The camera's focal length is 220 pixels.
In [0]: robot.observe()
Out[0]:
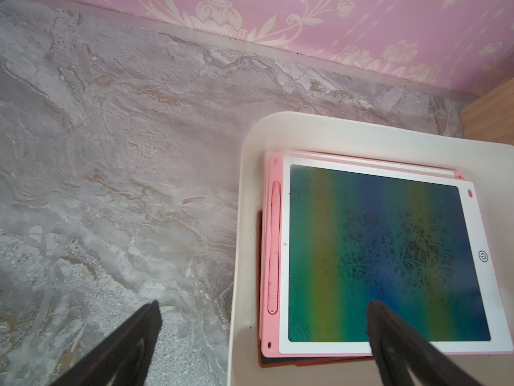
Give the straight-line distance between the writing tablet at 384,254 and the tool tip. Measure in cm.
21.7 cm
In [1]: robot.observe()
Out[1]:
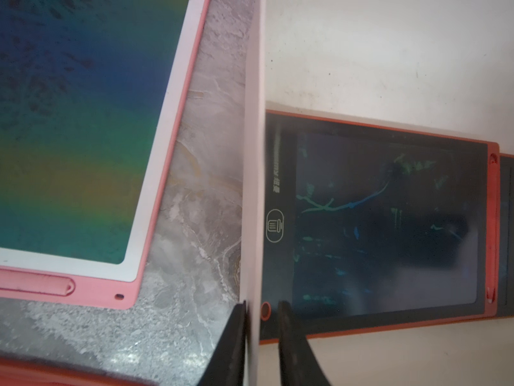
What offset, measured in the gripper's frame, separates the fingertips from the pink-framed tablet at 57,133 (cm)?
11.6 cm left, 6.0 cm up, 6.0 cm forward
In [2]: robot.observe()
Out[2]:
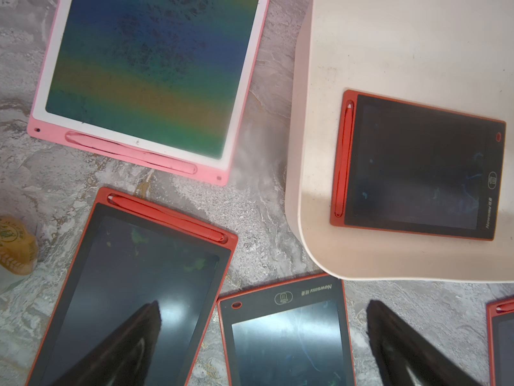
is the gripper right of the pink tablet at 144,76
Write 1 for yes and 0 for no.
1
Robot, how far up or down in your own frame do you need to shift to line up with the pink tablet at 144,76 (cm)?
8.5 cm up
